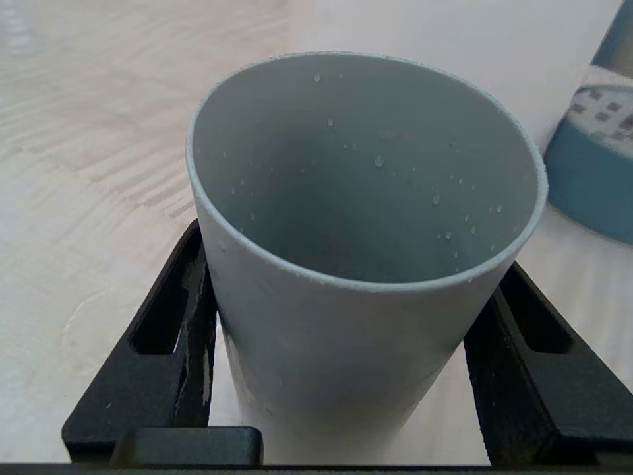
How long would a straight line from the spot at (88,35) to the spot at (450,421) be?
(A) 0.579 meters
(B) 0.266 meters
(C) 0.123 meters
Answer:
A
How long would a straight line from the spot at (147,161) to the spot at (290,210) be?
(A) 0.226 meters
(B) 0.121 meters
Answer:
A
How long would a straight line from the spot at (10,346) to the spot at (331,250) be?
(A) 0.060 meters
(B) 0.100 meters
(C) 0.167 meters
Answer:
C
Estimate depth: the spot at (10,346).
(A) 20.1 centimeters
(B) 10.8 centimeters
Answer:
A
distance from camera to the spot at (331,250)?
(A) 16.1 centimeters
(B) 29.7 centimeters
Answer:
A
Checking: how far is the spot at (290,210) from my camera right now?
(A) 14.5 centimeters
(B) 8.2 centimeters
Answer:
A
